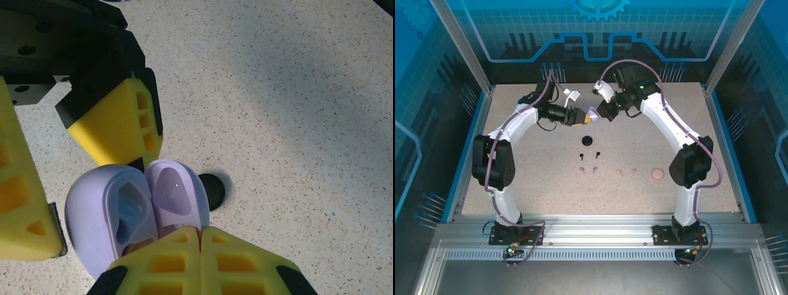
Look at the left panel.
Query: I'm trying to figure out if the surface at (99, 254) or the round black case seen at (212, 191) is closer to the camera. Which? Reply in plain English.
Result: The surface at (99, 254) is nearer.
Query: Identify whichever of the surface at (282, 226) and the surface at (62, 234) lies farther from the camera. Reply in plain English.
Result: The surface at (282, 226) sits farther back.
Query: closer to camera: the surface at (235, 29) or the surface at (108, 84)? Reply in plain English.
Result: That's the surface at (108, 84).
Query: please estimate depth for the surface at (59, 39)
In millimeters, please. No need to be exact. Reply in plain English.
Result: Somewhere near 103 mm.
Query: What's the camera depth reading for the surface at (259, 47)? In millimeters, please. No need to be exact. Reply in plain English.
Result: I'd say 373 mm.
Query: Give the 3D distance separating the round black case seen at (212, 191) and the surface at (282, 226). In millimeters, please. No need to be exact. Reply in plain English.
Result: Somewhere around 98 mm.
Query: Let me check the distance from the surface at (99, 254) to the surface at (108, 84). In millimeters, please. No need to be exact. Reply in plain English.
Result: It comes to 85 mm.
